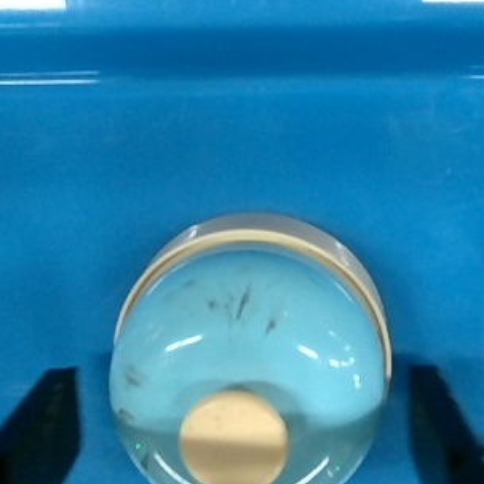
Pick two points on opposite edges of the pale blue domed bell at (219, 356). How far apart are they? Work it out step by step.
Physical size ≈ 5.8 cm
Opposite edges: (118, 323), (383, 411)
Size in pixels = √((383 − 118)² + (411 − 323)²) = 279 px
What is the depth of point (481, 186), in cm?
14.4
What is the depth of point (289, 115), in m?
0.144
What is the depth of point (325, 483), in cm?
12.2
